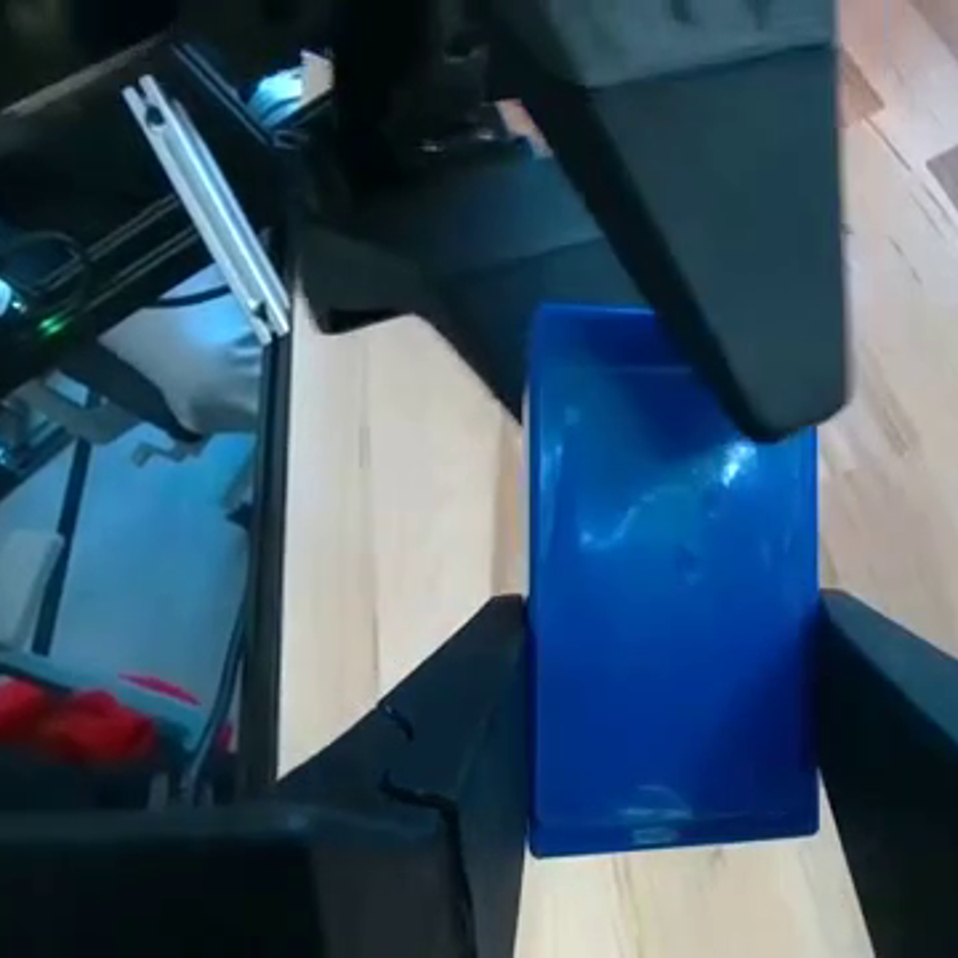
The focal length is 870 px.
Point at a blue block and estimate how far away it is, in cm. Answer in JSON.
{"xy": [677, 589], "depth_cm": 10.1}
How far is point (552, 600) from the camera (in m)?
0.099
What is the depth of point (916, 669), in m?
0.082
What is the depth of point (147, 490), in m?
1.937
